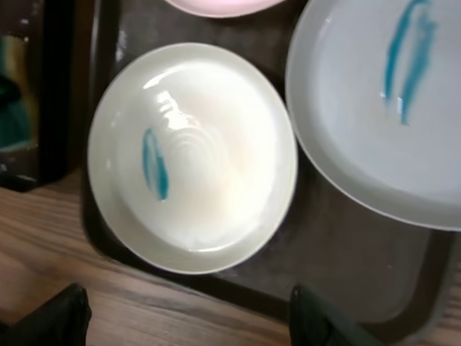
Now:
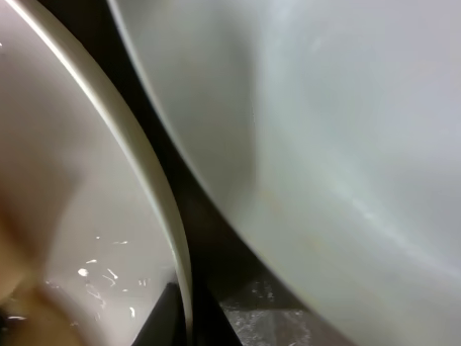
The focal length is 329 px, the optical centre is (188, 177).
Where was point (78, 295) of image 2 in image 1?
[216, 166]
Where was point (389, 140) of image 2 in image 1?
[364, 121]
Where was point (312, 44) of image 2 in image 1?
[351, 90]
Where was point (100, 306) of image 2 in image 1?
[226, 172]
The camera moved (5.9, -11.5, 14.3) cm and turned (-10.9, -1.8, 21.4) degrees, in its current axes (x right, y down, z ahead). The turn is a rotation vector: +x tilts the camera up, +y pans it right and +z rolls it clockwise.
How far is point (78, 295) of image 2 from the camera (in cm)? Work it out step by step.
Match in image 1: (216, 166)
Lens distortion: small
Without the rotation = (216, 166) rotated by (10.9, 1.8, -21.4) degrees = (209, 92)
Shift in y = 92 - 295 = -203 px
Pixels from centre = 92 - 177 = -85 px
Depth = (focal length * move down - pixels from centre * move ahead) / shift = (329 * (-11.5) - (-85) * 14.3) / (-203) = (-3783.5 - (-1215.5)) / (-203) = -2568 / (-203) = 12.7 cm
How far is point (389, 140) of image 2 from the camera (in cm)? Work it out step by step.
Match in image 1: (364, 121)
Lens distortion: small
Without the rotation = (364, 121) rotated by (10.9, 1.8, -21.4) degrees = (343, -16)
Shift in y = -16 - 140 = -156 px
Pixels from centre = -16 - 177 = -193 px
Depth = (focal length * move down - pixels from centre * move ahead) / shift = (329 * (-11.5) - (-193) * 14.3) / (-156) = (-3783.5 - (-2759.9)) / (-156) = -1023.6 / (-156) = 6.6 cm
